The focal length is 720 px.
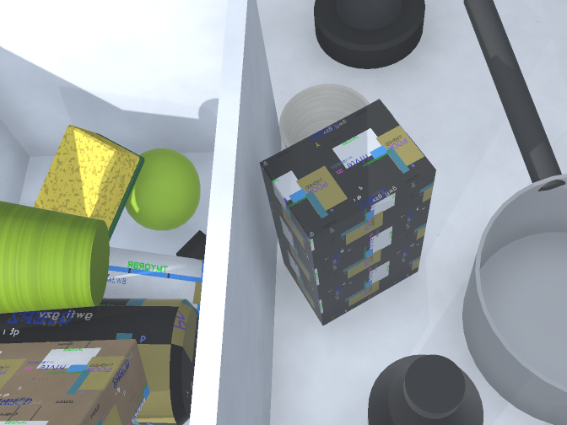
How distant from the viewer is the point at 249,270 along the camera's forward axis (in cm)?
47.0

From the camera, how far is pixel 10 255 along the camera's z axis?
420mm

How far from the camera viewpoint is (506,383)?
52.9 centimetres

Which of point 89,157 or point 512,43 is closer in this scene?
point 89,157

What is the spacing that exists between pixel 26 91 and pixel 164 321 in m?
0.274

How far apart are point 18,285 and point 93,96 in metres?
0.235

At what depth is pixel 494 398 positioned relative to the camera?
22.08 inches

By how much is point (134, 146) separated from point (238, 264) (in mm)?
293

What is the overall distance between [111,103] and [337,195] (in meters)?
0.256

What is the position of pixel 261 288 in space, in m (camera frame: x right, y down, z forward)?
(-0.016, 0.056, 0.531)

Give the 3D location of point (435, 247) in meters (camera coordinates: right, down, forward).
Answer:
(0.131, 0.030, 0.623)

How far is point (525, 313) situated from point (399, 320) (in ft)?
0.328

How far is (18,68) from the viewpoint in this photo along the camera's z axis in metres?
0.581

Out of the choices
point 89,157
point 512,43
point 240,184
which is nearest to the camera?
point 240,184

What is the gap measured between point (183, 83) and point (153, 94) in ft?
0.105

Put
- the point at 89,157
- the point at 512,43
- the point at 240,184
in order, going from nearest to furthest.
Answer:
the point at 240,184
the point at 89,157
the point at 512,43

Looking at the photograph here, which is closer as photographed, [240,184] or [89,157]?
[240,184]

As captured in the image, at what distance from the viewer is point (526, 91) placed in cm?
56.0

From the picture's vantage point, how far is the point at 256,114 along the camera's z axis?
51.3cm

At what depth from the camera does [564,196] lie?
56.2 centimetres

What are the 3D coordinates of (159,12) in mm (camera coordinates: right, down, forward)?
(-89, -144, 517)

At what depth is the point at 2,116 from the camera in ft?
2.111
